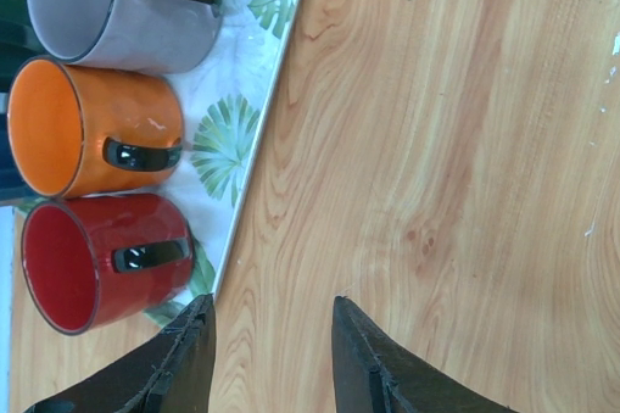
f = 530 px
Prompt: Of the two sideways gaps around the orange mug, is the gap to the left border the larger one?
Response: No.

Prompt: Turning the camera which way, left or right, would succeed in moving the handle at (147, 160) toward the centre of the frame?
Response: Left.

